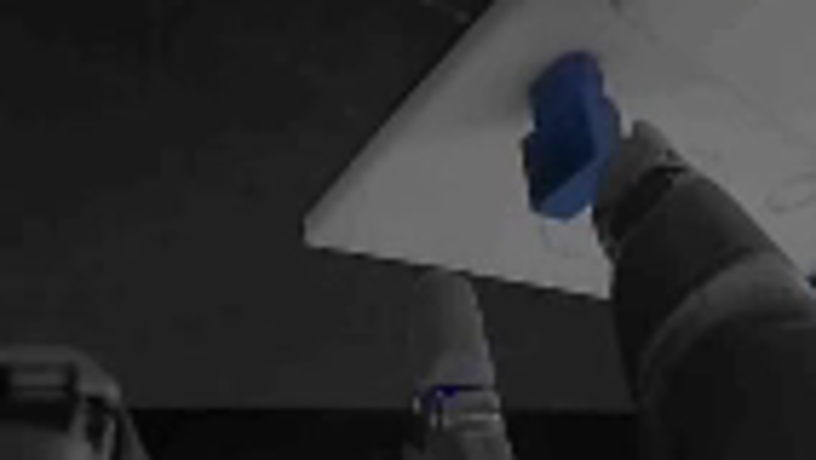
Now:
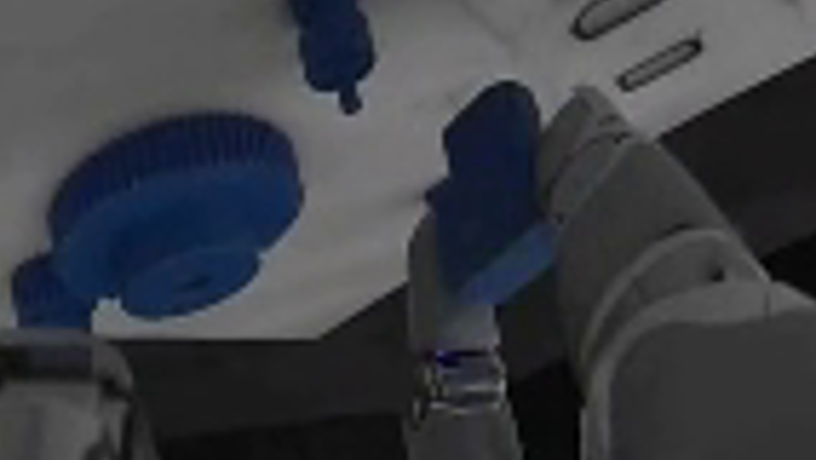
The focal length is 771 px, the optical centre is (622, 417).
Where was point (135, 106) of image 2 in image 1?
out of view
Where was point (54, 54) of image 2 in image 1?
out of view
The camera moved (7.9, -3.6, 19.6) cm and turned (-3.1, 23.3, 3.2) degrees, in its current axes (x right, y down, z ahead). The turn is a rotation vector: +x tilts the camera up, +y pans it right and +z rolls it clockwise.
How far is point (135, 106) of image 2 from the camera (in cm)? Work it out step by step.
Same point in image 1: out of view, so can't triangulate
Depth by eye ≈ 13.1 cm
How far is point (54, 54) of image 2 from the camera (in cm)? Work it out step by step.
Same point in image 1: out of view, so can't triangulate
Depth by eye ≈ 10.6 cm
